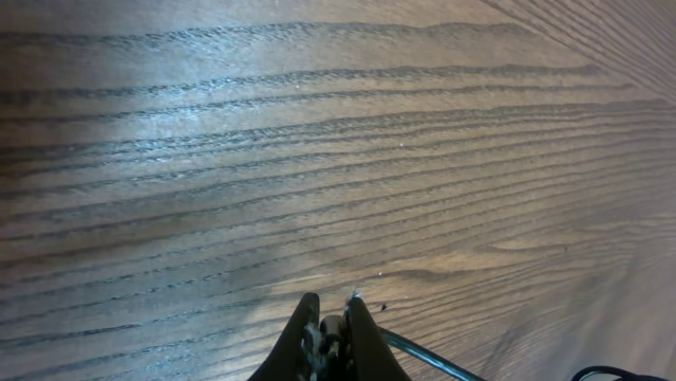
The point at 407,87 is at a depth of 14.0 centimeters.
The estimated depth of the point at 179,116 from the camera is 9.6 centimeters.
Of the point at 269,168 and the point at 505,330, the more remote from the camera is the point at 505,330.
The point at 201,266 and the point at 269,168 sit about 3.8 centimeters from each other.
